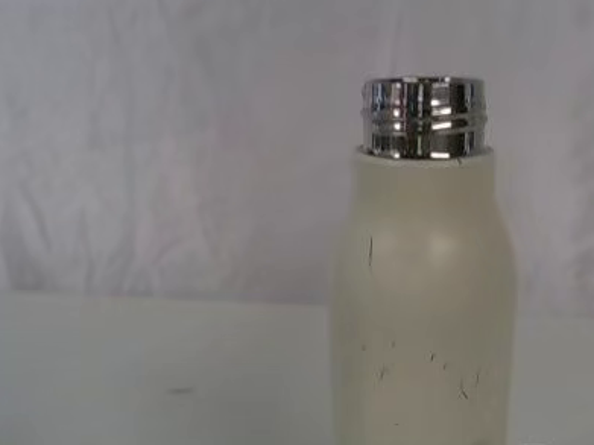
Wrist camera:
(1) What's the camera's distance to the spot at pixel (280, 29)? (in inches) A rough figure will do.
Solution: 23in
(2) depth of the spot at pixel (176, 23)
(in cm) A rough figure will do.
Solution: 61cm
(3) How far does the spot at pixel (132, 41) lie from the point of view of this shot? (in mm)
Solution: 631mm
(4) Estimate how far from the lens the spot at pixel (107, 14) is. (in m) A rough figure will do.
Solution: 0.63m
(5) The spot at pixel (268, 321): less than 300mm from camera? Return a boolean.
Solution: False
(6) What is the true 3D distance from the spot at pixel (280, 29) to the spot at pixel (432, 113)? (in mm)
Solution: 433mm
